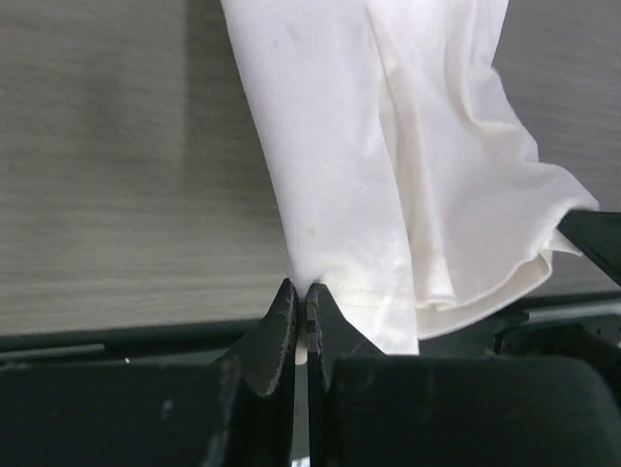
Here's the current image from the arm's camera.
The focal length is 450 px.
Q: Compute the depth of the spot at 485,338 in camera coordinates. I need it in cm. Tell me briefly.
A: 40.4cm or so.
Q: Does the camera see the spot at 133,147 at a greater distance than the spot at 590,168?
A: no
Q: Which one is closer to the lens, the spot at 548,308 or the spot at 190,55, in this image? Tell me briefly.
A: The spot at 190,55, I think.
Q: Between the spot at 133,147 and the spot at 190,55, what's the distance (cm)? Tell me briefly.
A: ~6.1cm
